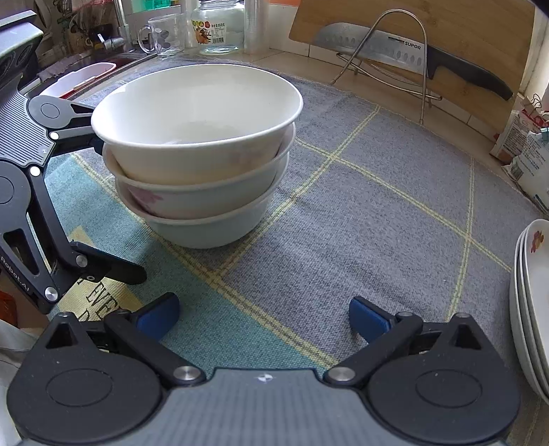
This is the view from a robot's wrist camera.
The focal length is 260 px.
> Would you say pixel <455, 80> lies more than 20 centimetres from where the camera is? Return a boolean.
true
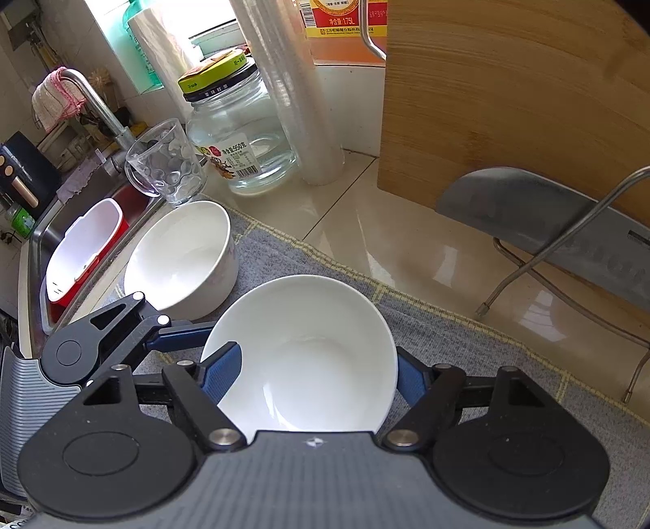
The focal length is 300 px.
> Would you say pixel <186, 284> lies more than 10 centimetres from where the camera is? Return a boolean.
true
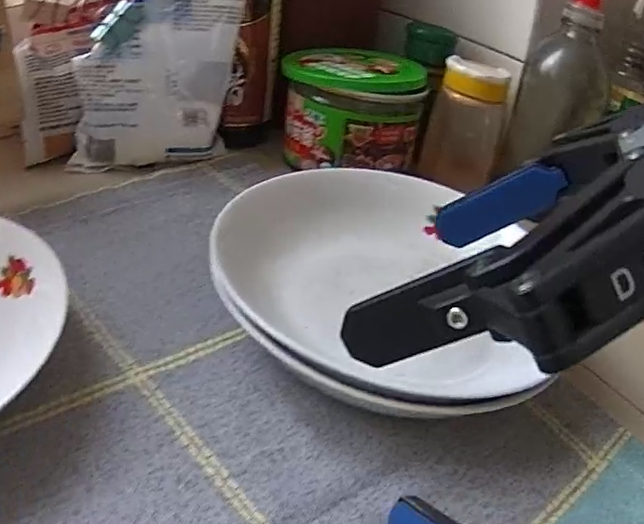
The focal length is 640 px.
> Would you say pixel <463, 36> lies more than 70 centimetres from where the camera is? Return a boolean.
false
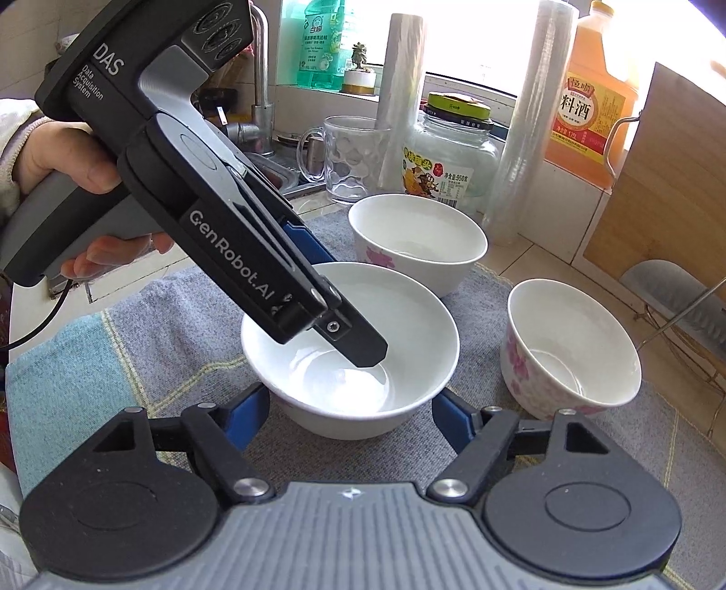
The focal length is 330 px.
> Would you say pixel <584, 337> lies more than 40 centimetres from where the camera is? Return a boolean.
false
